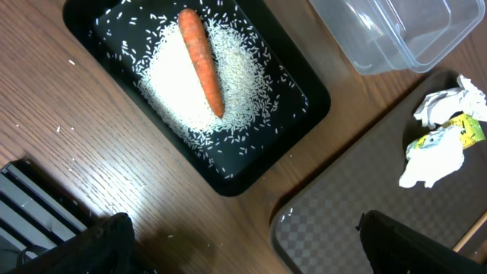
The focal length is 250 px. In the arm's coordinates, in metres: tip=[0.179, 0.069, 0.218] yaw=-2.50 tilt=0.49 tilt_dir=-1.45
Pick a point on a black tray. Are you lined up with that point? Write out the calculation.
Black tray: pixel (307, 96)
Where the gripper would land: (198, 157)
Error right in the image ~ 0.147 m
Error up in the image ~ 0.083 m
Image right, in the arm's axes = (cos(yaw), sin(yaw)) = (cos(-2.50), sin(-2.50)) = (-0.801, -0.598)
Image up, in the arm's axes = (-sin(yaw), cos(yaw)) = (0.598, -0.801)
Move = error right * image right + error up * image up = 0.147 * (-0.801, -0.598) + 0.083 * (0.598, -0.801) = (-0.068, -0.154) m
Goal = tip + move = (0.179, 0.069) + (-0.068, -0.154) = (0.111, -0.085) m
Length of the move = sqrt((-0.068)**2 + (-0.154)**2) = 0.168 m
Lined up (within 0.02 m)? 0.168 >= 0.02, so no
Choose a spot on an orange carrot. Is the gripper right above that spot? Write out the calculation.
Orange carrot: pixel (192, 29)
Where the gripper would land: (198, 157)
Error right in the image ~ -0.010 m
Error up in the image ~ 0.150 m
Image right, in the arm's axes = (cos(yaw), sin(yaw)) = (cos(-2.50), sin(-2.50)) = (-0.801, -0.598)
Image up, in the arm's axes = (-sin(yaw), cos(yaw)) = (0.598, -0.801)
Move = error right * image right + error up * image up = -0.010 * (-0.801, -0.598) + 0.150 * (0.598, -0.801) = (0.098, -0.114) m
Goal = tip + move = (0.179, 0.069) + (0.098, -0.114) = (0.277, -0.045) m
Length of the move = sqrt(0.098**2 + (-0.114)**2) = 0.150 m
Lined up (within 0.02 m)? 0.150 >= 0.02, so no
